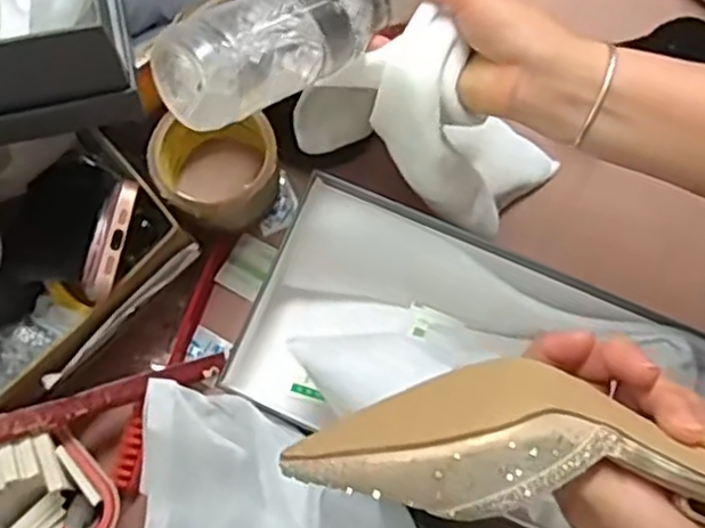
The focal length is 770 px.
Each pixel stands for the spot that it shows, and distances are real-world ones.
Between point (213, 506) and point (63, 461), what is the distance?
0.333ft

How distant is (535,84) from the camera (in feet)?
1.38

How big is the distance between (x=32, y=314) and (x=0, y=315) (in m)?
0.02

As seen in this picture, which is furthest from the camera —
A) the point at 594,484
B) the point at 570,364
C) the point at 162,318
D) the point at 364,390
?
the point at 162,318

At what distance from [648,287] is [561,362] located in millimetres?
316

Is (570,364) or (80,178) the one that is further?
(80,178)

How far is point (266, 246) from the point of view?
598mm

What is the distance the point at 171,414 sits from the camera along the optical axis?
0.47 m

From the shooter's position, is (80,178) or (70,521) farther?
(80,178)

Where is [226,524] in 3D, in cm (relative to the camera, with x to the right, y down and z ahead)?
(-7.8, 15.6, 48.4)

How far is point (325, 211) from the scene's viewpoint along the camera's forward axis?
534 millimetres

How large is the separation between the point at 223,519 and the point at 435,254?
0.22 metres

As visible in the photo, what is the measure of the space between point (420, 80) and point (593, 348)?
7.08 inches

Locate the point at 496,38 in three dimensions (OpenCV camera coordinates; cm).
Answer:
(7.9, -12.6, 42.4)

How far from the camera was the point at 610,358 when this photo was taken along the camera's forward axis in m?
0.36

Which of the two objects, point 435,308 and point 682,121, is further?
point 435,308

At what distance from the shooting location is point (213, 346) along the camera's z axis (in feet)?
1.93

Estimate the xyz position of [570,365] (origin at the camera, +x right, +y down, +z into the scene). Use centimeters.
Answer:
(10.0, 4.5, 37.3)

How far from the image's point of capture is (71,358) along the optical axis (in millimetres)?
480

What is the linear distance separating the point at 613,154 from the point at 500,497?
0.21 meters

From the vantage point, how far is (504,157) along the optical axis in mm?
598

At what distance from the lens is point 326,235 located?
1.793 ft

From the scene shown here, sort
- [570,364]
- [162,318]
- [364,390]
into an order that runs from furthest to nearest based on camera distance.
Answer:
[162,318] > [364,390] > [570,364]
